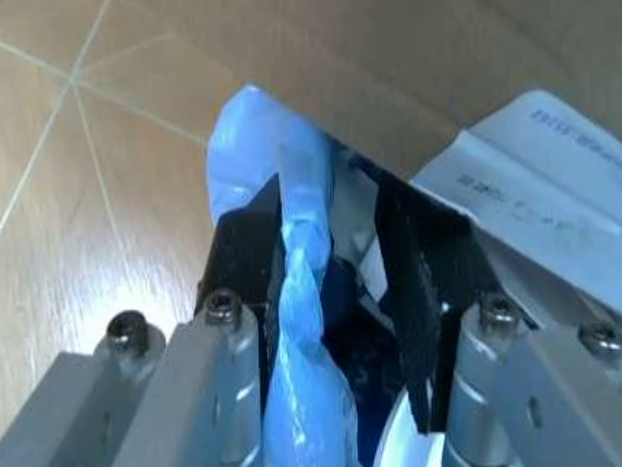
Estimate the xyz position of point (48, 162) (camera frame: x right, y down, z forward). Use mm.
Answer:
(-193, -39, 343)

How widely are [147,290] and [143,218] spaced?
1.57 inches

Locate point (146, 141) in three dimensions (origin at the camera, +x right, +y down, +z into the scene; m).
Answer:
(-0.125, -0.052, 0.357)

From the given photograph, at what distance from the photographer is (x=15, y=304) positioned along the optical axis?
12.54 inches

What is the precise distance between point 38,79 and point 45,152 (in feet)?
0.154

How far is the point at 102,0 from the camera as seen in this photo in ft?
1.243

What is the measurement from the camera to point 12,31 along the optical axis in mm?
361

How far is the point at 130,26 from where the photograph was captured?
14.80 inches

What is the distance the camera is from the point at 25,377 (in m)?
0.310

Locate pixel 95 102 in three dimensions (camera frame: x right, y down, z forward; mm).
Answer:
(-165, -75, 358)

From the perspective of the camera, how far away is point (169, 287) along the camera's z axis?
0.335 meters

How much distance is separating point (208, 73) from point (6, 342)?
0.203 metres

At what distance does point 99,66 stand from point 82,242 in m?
0.108

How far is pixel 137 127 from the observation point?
14.09 inches

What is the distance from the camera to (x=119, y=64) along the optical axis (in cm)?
36.7

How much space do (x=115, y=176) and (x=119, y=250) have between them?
0.043 meters

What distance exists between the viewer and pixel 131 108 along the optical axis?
36.1 cm
